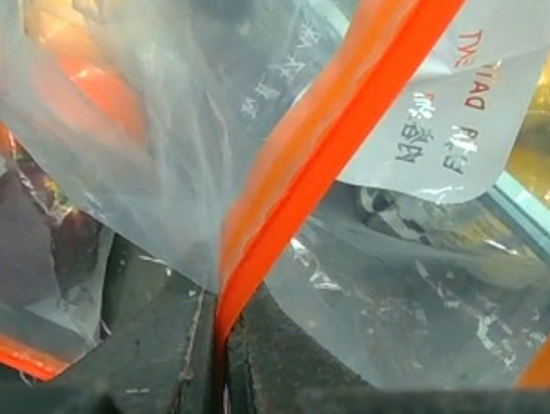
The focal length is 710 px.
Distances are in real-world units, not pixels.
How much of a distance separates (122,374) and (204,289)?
35 millimetres

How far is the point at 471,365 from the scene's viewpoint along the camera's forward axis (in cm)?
42.1

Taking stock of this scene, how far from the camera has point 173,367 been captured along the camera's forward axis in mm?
84

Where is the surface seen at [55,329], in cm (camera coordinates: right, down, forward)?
(-12.0, 6.7, 38.5)

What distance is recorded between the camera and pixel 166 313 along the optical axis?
0.341 ft

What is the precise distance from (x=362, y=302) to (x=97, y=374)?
1.149ft

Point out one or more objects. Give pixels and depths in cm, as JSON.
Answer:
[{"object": "dark purple fruit", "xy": [8, 240], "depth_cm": 35.1}]

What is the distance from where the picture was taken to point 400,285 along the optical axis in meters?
0.427

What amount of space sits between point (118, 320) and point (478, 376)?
0.209m

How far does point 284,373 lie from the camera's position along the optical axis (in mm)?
83

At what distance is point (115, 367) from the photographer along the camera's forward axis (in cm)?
8.3

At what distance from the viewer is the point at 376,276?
425 millimetres

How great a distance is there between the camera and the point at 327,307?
0.417 meters

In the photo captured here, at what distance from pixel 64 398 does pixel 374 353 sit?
39.6 cm

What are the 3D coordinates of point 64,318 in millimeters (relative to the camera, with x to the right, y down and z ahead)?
(-115, 61, 386)
